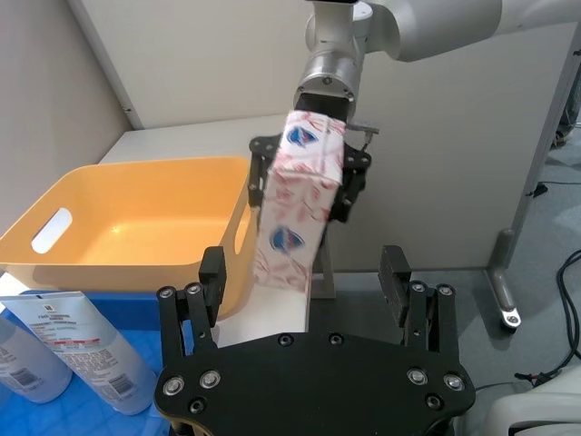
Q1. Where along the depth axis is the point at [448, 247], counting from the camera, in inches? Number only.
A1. 42.8

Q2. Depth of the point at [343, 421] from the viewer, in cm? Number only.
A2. 9.3

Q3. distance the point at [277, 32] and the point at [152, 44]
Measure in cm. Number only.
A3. 28.2

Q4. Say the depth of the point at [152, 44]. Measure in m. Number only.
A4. 0.788

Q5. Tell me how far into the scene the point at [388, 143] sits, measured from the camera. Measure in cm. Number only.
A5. 87.9

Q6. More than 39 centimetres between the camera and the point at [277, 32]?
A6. Yes

